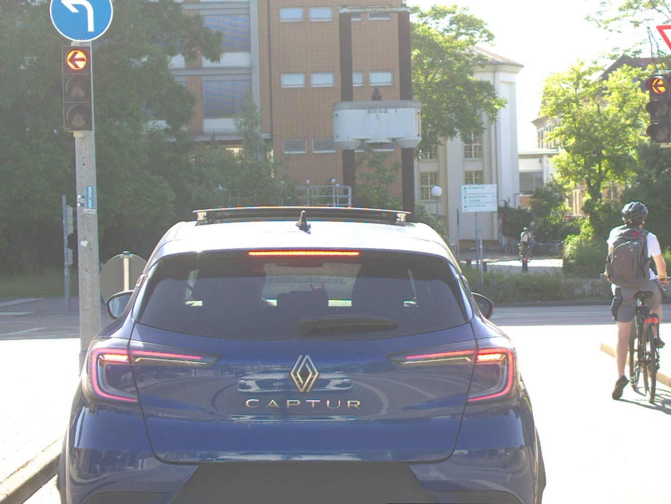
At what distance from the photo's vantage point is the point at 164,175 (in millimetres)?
54565

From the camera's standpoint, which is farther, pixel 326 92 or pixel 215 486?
pixel 326 92

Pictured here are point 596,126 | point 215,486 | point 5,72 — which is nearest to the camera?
point 215,486

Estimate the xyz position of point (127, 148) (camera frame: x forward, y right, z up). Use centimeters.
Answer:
(5250, -760, 375)

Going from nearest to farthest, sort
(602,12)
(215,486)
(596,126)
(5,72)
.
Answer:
(215,486) < (5,72) < (602,12) < (596,126)

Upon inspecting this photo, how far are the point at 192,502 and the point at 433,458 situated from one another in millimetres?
833

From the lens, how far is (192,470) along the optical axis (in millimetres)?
4832

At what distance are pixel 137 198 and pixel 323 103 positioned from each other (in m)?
27.5

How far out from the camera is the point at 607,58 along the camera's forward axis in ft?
229

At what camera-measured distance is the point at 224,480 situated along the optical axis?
4.87 meters

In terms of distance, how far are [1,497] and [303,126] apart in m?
72.3

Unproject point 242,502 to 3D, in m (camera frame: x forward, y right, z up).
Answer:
(4.99, -0.32, -0.86)

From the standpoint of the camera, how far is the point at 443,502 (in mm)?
4855

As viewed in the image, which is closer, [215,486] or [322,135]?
[215,486]

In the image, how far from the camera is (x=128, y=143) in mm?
52695

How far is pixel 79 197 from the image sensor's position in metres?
52.9

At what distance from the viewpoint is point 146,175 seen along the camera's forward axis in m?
53.9

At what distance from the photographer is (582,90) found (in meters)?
79.0

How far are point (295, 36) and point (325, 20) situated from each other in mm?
1922

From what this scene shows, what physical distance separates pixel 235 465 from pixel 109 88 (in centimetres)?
5073

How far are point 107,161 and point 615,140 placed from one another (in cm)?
3257

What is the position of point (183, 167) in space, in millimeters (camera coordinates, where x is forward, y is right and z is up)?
(61307, -6487, 3582)

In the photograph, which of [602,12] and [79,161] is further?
[602,12]
